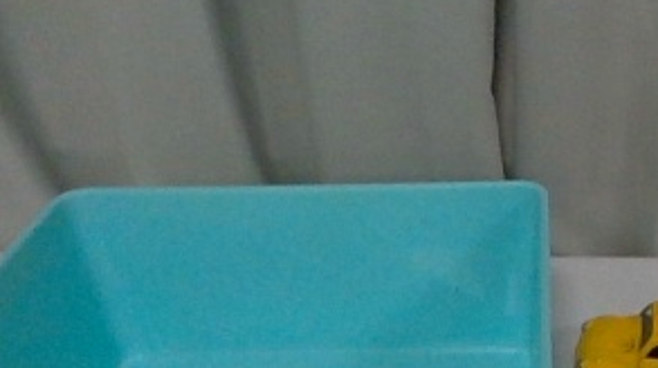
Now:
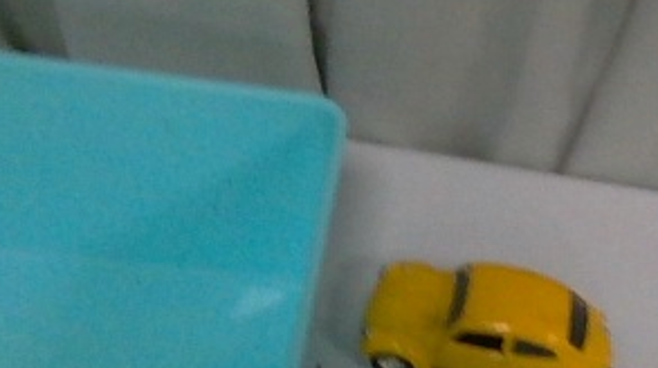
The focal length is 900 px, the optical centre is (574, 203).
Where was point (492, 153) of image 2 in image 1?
[650, 248]
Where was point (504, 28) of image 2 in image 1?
[644, 132]
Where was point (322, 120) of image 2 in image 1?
[531, 197]
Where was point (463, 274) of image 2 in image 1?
[646, 315]
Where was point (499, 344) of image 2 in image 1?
out of view
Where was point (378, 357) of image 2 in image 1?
out of view
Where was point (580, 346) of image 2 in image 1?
out of view
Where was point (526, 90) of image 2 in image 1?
out of view
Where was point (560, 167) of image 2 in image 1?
out of view
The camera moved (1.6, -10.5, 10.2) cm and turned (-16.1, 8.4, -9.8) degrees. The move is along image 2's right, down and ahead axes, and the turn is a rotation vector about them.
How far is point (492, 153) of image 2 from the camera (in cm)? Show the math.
Match in image 1: (650, 248)
Lens distortion: small
Without the rotation = (650, 248) rotated by (16.1, -8.4, 9.8) degrees = (531, -7)
Parallax in y = -7 − 153 = -160 px
Pixels from centre = -7 − 203 = -210 px
Depth = (focal length × move down − pixels from centre × move ahead) / parallax = (900 × (-10.5) − (-210) × 10.2) / (-160) = (-9450 − (-2142)) / (-160) = -7308 / (-160) = 45.7 cm
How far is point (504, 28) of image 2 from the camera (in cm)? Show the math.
Match in image 1: (644, 132)
Lens distortion: small
Without the rotation = (644, 132) rotated by (16.1, -8.4, 9.8) degrees = (546, -132)
Parallax in y = -132 − 28 = -160 px
Pixels from centre = -132 − 203 = -335 px
Depth = (focal length × move down − pixels from centre × move ahead) / parallax = (900 × (-10.5) − (-335) × 10.2) / (-160) = (-9450 − (-3417)) / (-160) = -6033 / (-160) = 37.7 cm
